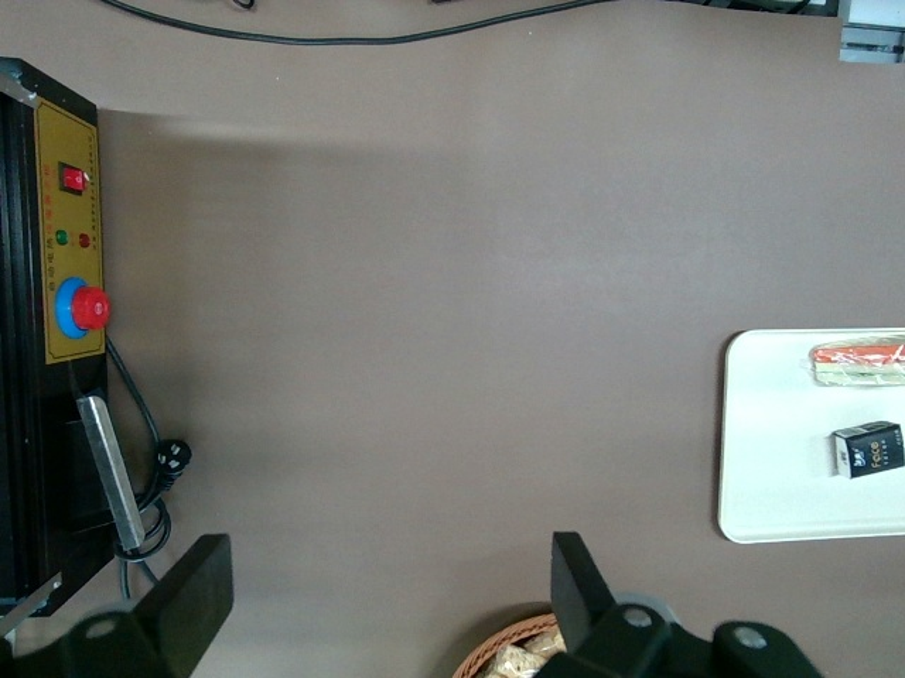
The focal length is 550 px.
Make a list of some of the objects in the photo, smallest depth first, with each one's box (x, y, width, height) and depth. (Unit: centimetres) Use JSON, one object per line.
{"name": "black yellow control box", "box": [0, 58, 113, 556], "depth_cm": 44.8}
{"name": "black power plug", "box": [157, 439, 35, 54], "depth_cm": 56.4}
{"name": "wrapped beige snack", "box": [525, 629, 41, 31], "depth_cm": 60.8}
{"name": "brown wicker basket", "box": [452, 613, 105, 65], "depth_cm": 61.4}
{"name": "plastic wrapped sandwich", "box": [810, 335, 95, 51], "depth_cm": 63.1}
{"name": "dark blue small box", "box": [833, 421, 72, 58], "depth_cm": 63.4}
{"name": "white tray", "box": [718, 328, 187, 216], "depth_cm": 65.9}

